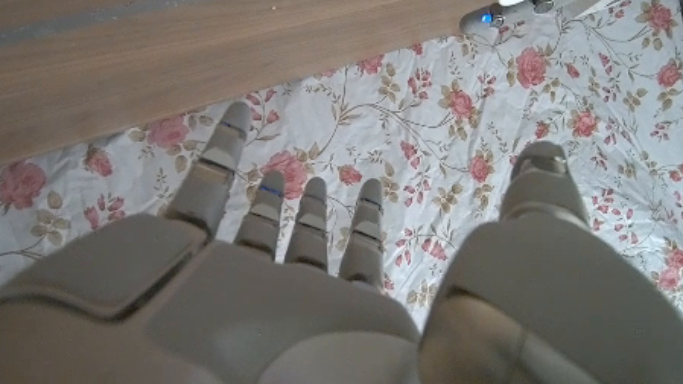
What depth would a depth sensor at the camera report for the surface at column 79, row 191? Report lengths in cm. 49.4 centimeters
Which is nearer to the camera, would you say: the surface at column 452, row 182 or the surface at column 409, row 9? the surface at column 409, row 9
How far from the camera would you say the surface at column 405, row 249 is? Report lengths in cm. 62.5 centimeters
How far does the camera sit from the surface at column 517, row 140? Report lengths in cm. 71.2 centimeters
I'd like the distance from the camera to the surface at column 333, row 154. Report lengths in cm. 60.6 centimeters
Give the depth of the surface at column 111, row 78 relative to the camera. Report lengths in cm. 37.1 centimeters
